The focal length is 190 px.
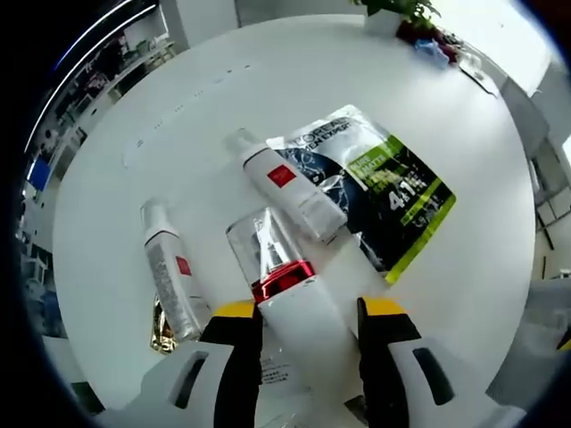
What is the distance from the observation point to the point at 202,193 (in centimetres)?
15.6

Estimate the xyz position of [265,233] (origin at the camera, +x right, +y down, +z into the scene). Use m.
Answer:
(-0.022, 0.007, 0.107)

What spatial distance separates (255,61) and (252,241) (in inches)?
14.14

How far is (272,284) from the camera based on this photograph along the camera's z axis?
9.5 centimetres

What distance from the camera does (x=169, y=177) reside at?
164 mm

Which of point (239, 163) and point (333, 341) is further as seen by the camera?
point (239, 163)

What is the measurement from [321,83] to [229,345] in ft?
0.974

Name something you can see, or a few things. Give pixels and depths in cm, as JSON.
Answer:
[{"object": "red label", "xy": [282, 174], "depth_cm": 13.7}, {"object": "round white table", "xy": [178, 116], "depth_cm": 20.4}]

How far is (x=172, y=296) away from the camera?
0.098 meters

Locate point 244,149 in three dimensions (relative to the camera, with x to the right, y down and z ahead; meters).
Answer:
(-0.061, -0.071, 0.173)

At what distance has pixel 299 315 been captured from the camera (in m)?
0.087

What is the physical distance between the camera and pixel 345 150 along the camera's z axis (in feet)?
0.548

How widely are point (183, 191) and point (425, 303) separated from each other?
9.52 inches

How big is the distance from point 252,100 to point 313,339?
258 millimetres

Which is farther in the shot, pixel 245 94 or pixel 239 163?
pixel 245 94

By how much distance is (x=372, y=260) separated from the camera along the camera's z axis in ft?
0.440

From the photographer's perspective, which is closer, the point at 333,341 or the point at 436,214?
the point at 333,341

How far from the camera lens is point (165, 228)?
12.2 cm
